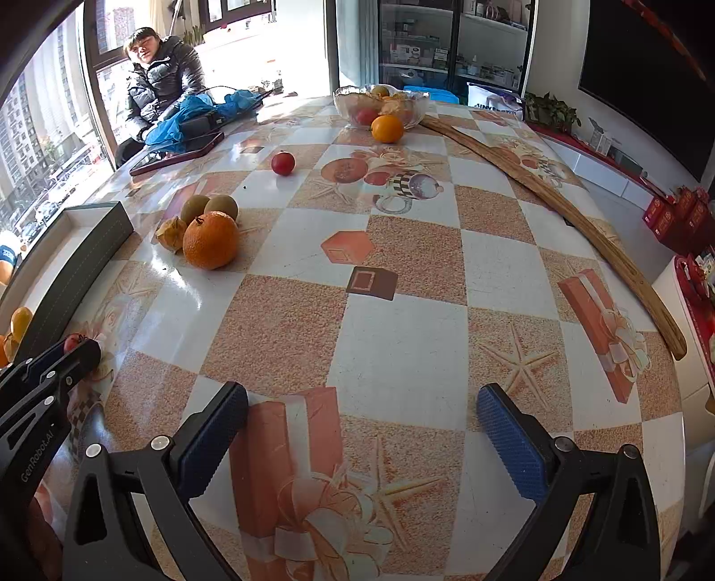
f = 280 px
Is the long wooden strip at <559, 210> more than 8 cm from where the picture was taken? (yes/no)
Yes.
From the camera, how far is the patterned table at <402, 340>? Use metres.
0.13 m.
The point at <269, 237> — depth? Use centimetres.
17 cm.
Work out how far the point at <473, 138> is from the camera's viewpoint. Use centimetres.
27 cm.
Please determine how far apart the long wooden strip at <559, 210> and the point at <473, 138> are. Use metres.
0.15 m.
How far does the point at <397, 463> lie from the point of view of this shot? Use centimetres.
10 cm.
